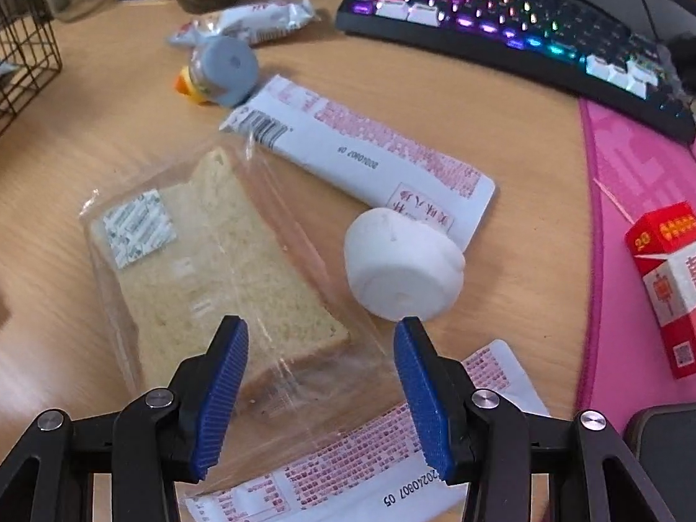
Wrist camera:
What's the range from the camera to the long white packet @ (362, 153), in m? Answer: The camera sees the long white packet @ (362, 153) at a depth of 0.188 meters.
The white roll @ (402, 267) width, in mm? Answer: A grasp on the white roll @ (402, 267) requires a jaw opening of about 47 millimeters.
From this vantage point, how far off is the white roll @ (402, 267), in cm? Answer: Along the camera's viewing axis, the white roll @ (402, 267) is 12.7 centimeters out.
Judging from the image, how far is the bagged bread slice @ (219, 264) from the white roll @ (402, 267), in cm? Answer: The bagged bread slice @ (219, 264) and the white roll @ (402, 267) sit about 7.3 centimeters from each other.
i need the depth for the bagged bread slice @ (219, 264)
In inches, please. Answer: The range from the camera to the bagged bread slice @ (219, 264) is 6.0 inches.
